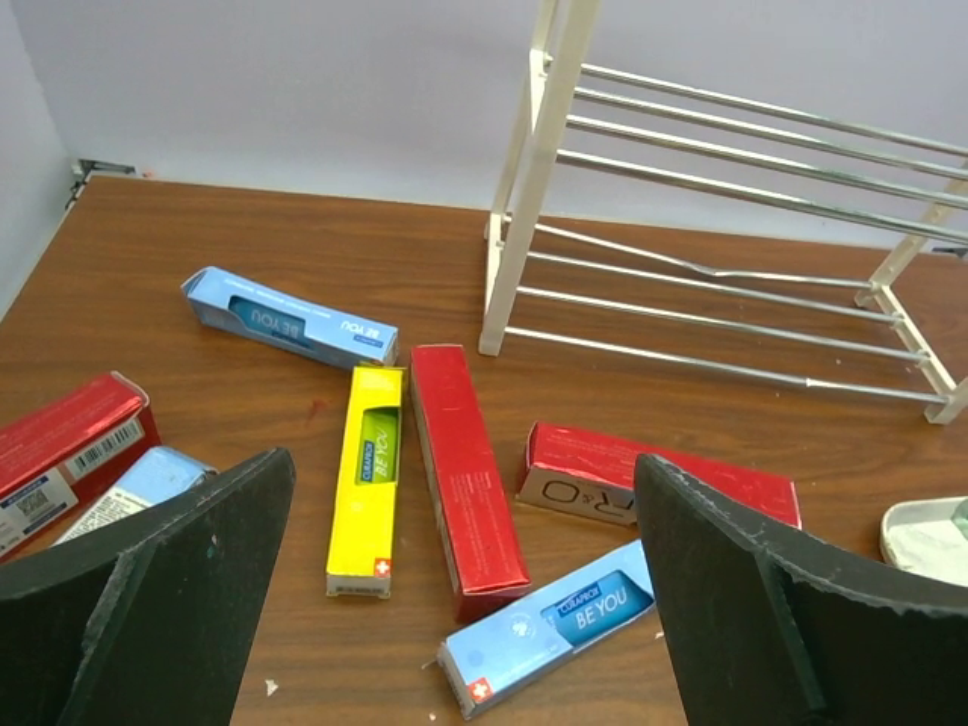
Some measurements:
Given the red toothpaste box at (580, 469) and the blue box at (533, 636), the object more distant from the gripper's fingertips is the red toothpaste box.
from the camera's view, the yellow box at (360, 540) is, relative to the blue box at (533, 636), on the left.
